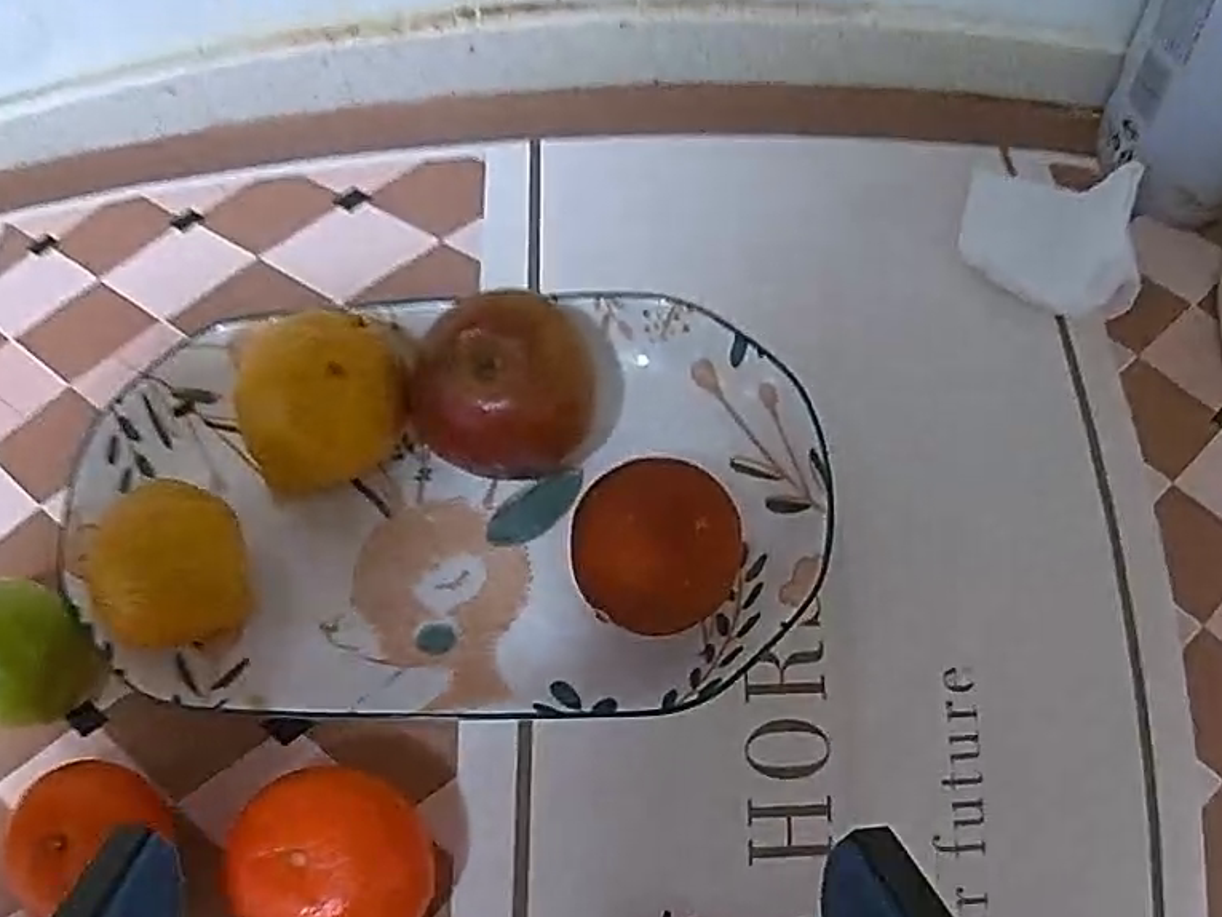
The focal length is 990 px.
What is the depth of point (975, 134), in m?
0.401
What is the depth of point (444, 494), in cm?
35.6
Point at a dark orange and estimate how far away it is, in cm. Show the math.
Position in the image: (331, 858)
Endpoints: (226, 867), (435, 867)
Apparent size = 435 - 226 = 209 px
Real size ≈ 6.3 cm
Distance = focal length * real size / apparent size = 990 * 6.3 / 209 = 29.8 cm
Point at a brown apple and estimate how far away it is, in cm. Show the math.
Position in the image: (500, 389)
Endpoints: (502, 291), (502, 476)
Apparent size = 476 - 291 = 185 px
Real size ≈ 6.1 cm
Distance = focal length * real size / apparent size = 990 * 6.1 / 185 = 32.6 cm
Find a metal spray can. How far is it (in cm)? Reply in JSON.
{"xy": [1192, 93], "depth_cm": 30.6}
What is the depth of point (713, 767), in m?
0.316
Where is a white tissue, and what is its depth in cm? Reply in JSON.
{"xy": [1050, 245], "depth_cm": 36.0}
